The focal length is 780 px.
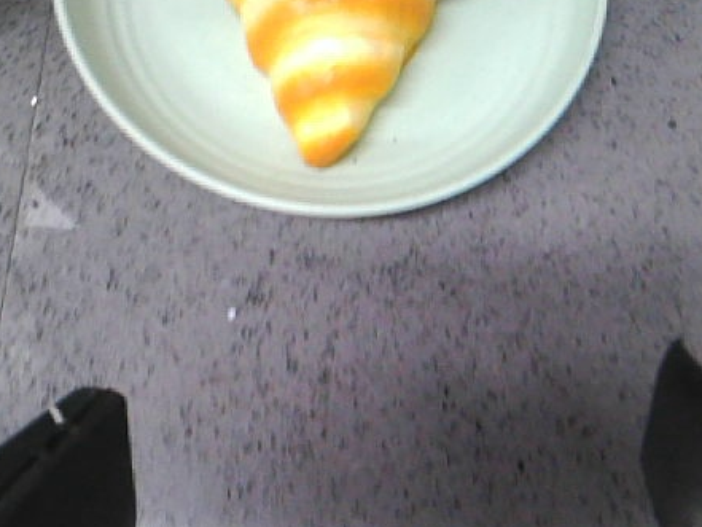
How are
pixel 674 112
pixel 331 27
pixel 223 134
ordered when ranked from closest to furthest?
pixel 331 27
pixel 223 134
pixel 674 112

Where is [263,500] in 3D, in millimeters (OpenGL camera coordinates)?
(-28, -76, -257)

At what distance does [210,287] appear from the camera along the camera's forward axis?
0.894 feet

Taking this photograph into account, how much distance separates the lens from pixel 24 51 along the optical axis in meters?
0.291

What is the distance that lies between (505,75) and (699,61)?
8.0 centimetres

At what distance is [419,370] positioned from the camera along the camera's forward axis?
269mm

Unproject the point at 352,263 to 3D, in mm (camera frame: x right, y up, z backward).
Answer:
(1, 0, -277)

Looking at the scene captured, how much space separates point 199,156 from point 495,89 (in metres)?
0.111

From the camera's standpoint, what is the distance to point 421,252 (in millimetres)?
279

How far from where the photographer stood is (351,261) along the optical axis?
0.908 feet

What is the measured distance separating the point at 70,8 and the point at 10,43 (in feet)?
0.126

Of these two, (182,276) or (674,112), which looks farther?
(674,112)

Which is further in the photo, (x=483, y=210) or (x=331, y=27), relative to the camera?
(x=483, y=210)

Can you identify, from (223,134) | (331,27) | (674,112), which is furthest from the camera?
(674,112)

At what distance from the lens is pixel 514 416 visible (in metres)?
0.266

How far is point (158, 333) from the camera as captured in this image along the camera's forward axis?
26.8cm

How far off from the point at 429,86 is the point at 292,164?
0.060 metres

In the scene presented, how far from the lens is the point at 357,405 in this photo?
26.5 centimetres

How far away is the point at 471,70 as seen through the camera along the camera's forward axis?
29.1 centimetres

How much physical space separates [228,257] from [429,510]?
0.354 feet

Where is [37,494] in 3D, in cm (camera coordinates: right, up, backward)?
(-3.5, -2.6, -9.1)

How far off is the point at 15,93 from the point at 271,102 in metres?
0.093

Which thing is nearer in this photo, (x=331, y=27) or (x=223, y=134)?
(x=331, y=27)
